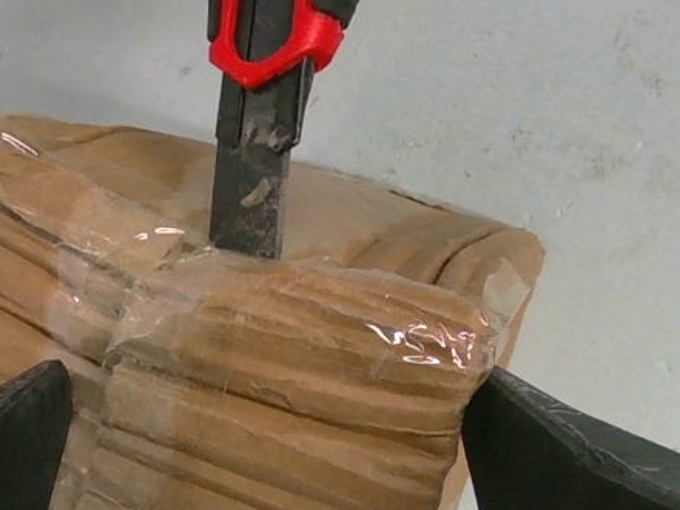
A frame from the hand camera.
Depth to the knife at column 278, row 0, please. 0.131 m
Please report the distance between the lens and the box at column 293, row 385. 0.123 m
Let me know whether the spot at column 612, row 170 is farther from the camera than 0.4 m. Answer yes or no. No
